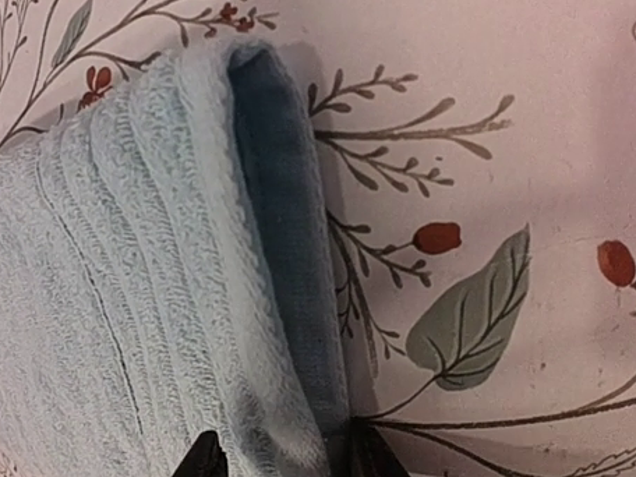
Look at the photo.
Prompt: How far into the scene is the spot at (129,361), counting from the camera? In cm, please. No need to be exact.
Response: 12 centimetres.

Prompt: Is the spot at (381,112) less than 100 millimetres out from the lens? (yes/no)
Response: Yes.

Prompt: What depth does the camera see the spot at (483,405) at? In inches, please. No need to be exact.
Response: 3 inches.

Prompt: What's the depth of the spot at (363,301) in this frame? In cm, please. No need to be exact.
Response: 9 centimetres.

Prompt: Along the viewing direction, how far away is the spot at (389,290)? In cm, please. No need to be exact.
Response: 9 centimetres.

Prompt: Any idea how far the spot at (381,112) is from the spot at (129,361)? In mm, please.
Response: 95 millimetres.

